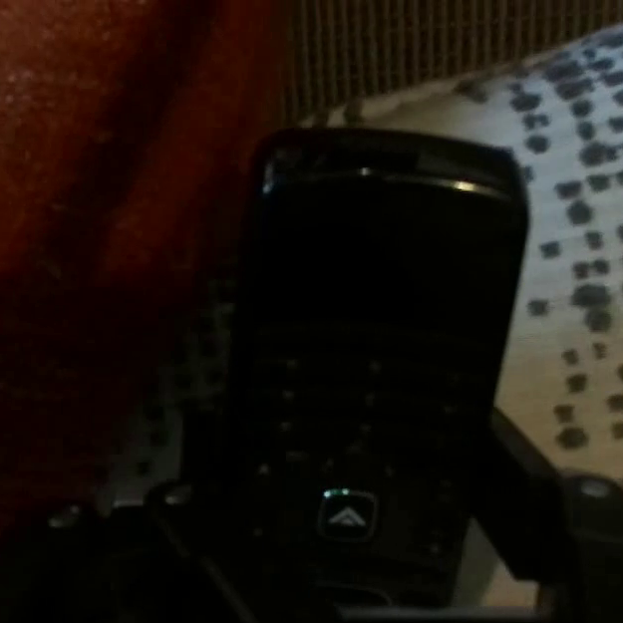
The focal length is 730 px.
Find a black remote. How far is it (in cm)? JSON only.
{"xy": [390, 217], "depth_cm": 14.0}
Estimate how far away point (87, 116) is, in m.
0.145
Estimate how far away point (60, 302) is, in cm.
14.3
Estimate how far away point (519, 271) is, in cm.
14.4
